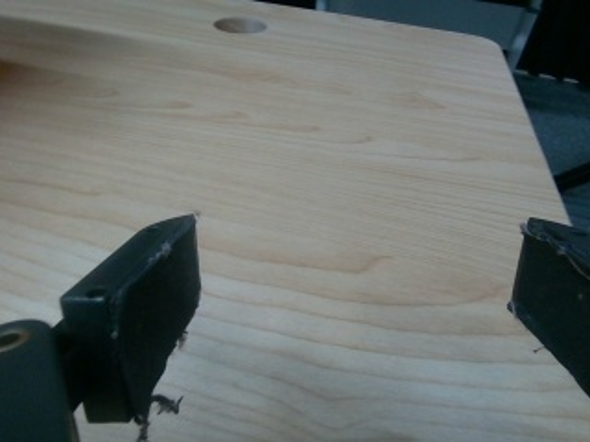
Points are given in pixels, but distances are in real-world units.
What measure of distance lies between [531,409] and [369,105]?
0.207m

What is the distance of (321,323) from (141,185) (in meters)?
0.113

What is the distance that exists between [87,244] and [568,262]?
16.7 cm

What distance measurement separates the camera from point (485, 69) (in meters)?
0.341

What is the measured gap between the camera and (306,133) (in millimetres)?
243

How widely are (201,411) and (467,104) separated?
10.60 inches

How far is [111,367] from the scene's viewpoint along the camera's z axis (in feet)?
0.215

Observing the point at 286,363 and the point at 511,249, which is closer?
the point at 286,363

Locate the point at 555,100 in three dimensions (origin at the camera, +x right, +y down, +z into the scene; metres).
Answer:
(1.325, -0.614, 1.953)

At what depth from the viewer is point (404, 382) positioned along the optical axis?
0.427 ft

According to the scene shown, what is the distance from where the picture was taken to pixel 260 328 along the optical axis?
14.3 cm

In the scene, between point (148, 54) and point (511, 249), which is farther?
point (148, 54)

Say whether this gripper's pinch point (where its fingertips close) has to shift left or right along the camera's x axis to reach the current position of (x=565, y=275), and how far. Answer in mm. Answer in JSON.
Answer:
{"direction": "right", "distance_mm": 38}

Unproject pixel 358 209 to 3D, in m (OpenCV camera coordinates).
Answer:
(0.031, -0.006, 0.194)

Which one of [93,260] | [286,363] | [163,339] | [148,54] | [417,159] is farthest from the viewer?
[148,54]

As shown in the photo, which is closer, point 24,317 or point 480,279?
point 24,317

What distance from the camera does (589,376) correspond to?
0.070m

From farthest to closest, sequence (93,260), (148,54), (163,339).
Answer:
1. (148,54)
2. (93,260)
3. (163,339)

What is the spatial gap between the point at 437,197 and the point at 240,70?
0.601 feet

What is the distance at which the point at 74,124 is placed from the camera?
23.5 cm

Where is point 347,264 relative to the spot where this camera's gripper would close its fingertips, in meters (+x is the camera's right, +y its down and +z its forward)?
(0.007, 0.012, 0.055)

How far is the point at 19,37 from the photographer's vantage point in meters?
0.326

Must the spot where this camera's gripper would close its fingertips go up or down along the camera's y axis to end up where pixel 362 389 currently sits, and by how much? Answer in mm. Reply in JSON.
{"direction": "down", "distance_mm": 48}

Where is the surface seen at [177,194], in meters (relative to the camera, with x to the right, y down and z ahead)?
(-0.055, -0.013, 0.194)

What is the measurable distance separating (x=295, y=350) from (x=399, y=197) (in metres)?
0.101

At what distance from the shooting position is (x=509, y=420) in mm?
122

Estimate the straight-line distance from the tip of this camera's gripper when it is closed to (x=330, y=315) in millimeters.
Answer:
46
